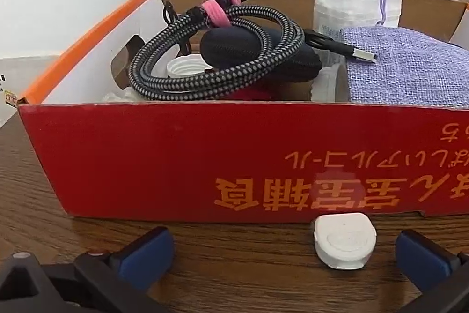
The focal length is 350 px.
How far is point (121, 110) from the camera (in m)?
0.12
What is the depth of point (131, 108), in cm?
12.0
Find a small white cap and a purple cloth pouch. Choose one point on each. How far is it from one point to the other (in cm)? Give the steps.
Small white cap: pixel (344, 242), depth ≈ 14.9 cm
Purple cloth pouch: pixel (424, 67), depth ≈ 18.4 cm
Gap across the image ≈ 10.1 cm
Depth gap = 18.4 − 14.9 = 3.5 cm
Straight-line distance = √(gap across the image² + depth gap²) = √(10.1² + 3.5²) = 10.7 cm
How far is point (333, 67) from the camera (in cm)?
20.4
